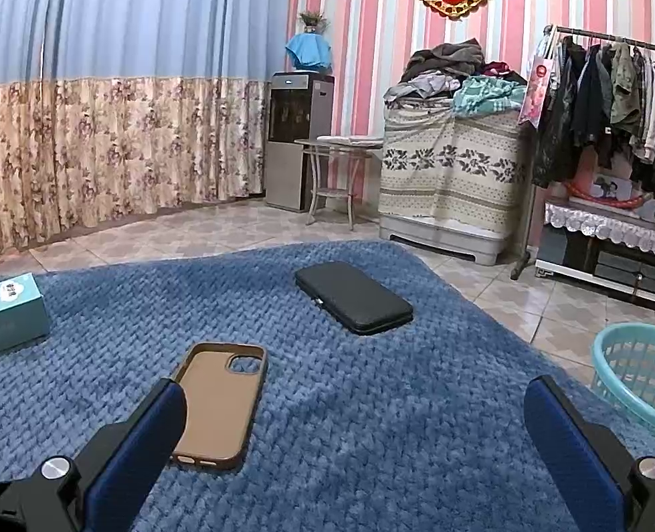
closer one (the black zip case @ column 352, row 298, the blue quilted cover @ column 352, row 476): blue quilted cover
closer one (the brown phone case @ column 219, row 405, the small table @ column 339, row 174): brown phone case
closer one (the teal box @ column 2, row 314, the spot at column 177, row 161): teal box @ column 2, row 314
